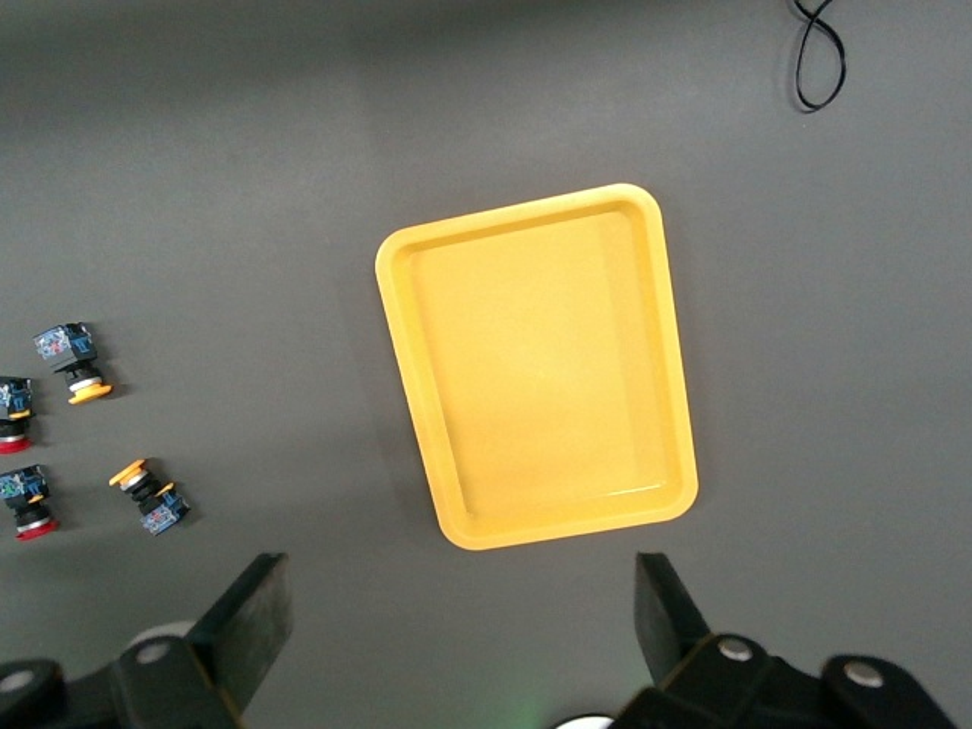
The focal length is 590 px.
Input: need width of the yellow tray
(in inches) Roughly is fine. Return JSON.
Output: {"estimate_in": 10}
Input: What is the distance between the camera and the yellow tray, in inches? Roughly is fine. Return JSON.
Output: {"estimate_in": 23}
